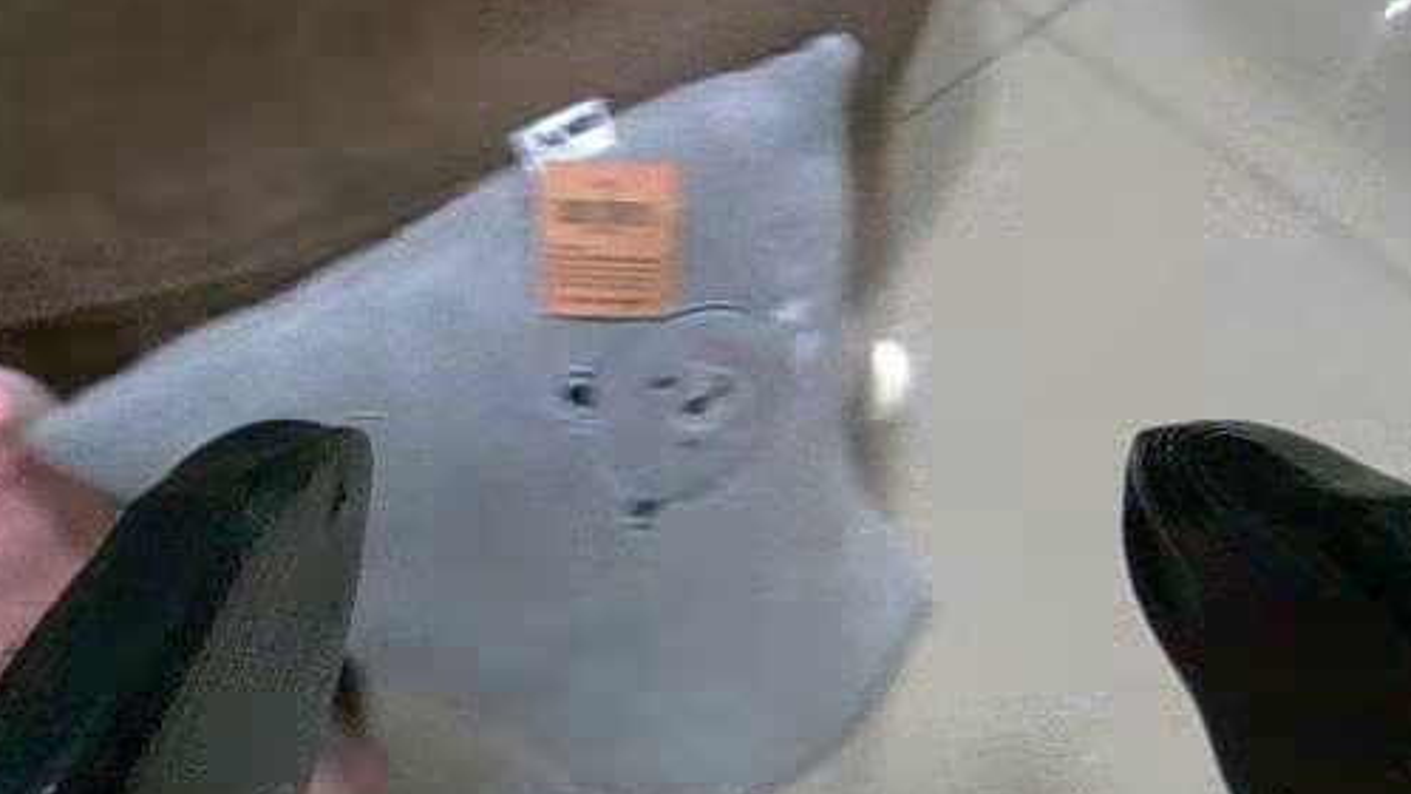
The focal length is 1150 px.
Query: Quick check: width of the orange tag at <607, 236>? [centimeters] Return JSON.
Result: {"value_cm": 4.5}
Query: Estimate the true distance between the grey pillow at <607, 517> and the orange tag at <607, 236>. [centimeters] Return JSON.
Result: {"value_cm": 9.7}
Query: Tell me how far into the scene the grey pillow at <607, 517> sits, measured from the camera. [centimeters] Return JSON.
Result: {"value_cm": 39.0}
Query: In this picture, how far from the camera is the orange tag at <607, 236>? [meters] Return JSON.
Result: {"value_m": 0.357}
